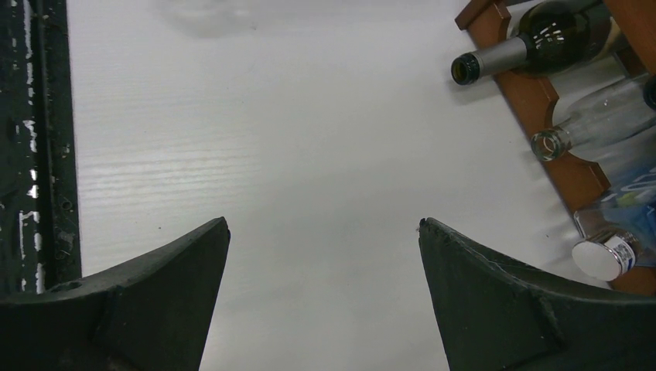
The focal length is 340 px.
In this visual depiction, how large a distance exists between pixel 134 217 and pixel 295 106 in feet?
0.499

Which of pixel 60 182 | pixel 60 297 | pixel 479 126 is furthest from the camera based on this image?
pixel 479 126

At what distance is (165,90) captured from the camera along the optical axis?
10.40 inches

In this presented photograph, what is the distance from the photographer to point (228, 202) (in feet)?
0.835

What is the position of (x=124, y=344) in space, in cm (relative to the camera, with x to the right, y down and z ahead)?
(-4.4, 3.5, 7.3)

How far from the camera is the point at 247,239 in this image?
0.823ft

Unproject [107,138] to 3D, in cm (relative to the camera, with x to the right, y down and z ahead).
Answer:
(-16.0, -3.5, 24.4)

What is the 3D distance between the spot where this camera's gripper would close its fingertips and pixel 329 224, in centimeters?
12.3

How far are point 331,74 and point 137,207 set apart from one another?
0.196 meters

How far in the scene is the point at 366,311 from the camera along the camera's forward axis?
26.0 cm

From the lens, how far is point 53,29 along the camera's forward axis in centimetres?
25.4

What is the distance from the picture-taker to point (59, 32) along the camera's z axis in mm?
255

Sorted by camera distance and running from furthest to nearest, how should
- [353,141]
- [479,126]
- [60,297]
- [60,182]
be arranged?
[479,126]
[353,141]
[60,182]
[60,297]

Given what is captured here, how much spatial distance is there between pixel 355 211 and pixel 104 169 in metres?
0.191

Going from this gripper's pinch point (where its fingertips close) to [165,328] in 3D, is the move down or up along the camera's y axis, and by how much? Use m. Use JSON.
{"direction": "down", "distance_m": 0.022}

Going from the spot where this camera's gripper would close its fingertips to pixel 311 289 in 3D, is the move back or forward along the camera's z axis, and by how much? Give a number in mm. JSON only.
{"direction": "forward", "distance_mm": 105}

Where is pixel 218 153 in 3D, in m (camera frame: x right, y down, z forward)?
(-0.085, -0.026, 0.262)

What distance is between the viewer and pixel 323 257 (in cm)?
26.3

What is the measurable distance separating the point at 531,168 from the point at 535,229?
0.213 ft

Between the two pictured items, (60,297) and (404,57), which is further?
(404,57)

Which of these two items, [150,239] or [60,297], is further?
[150,239]

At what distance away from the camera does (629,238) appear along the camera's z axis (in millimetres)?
252

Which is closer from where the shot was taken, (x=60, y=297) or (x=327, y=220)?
(x=60, y=297)

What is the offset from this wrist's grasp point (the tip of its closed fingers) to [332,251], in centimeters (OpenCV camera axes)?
(0.6, 3.5, 11.6)

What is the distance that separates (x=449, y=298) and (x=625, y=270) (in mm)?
226

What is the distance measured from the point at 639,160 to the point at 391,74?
26.4 centimetres

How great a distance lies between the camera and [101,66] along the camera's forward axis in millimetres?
256
